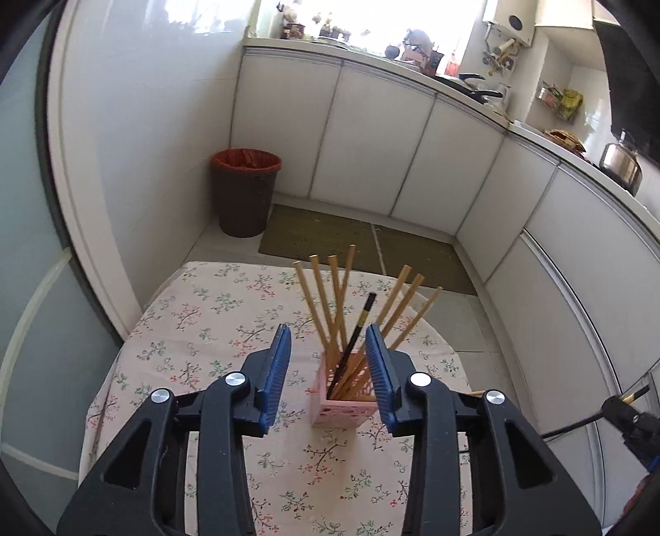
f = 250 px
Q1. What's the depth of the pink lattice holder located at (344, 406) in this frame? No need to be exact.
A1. 24 centimeters.

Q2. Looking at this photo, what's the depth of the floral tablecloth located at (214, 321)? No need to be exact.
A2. 39 centimeters.

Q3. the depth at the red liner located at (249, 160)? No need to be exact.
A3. 95 centimeters.

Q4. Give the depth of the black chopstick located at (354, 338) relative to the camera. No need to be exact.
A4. 28 centimeters.

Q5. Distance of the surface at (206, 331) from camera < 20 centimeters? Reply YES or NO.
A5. NO.

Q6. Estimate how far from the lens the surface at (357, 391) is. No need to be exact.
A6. 28 centimeters.

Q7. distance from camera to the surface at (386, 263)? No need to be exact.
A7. 107 centimeters.

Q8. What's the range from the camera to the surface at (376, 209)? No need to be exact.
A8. 120 centimeters.

